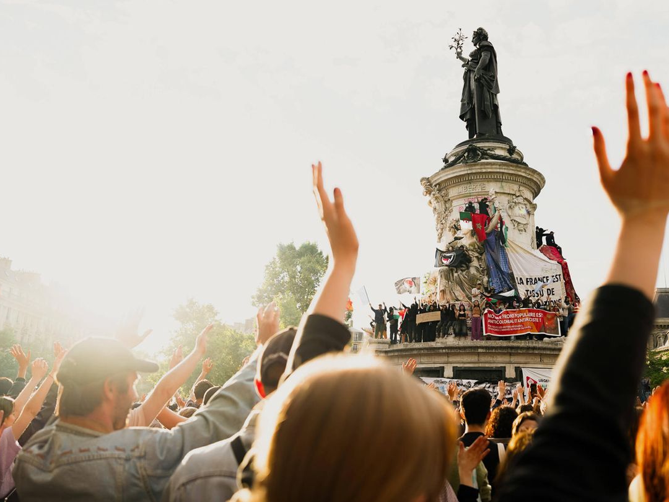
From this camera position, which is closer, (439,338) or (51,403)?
(51,403)

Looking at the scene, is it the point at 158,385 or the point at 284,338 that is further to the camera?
the point at 158,385

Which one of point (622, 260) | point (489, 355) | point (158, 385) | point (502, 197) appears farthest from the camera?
point (502, 197)

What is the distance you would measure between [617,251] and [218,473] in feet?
5.72

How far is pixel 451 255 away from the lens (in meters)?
25.3

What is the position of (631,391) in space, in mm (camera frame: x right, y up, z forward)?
(608, -289, 1153)

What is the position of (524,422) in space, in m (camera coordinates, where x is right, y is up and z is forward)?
(1.51, -1.36, 4.49)

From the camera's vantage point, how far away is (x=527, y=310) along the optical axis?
2191cm

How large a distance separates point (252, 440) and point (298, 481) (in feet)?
4.13

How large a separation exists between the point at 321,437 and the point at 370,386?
14 centimetres

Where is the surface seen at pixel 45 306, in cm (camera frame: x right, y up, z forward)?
(-3967, -763, 7983)

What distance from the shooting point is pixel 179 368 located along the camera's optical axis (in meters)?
3.67

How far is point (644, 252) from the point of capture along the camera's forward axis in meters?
1.26

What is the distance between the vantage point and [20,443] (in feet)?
17.4

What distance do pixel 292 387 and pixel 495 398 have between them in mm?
17722

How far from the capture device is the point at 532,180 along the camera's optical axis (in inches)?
1054

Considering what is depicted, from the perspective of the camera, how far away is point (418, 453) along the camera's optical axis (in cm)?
113

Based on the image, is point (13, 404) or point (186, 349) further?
point (186, 349)

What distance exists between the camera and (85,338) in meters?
3.00

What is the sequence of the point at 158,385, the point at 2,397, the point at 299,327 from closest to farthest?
the point at 299,327 < the point at 158,385 < the point at 2,397

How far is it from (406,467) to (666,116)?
3.38 feet

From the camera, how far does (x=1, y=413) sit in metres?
4.34

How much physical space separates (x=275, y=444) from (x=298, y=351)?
0.75m
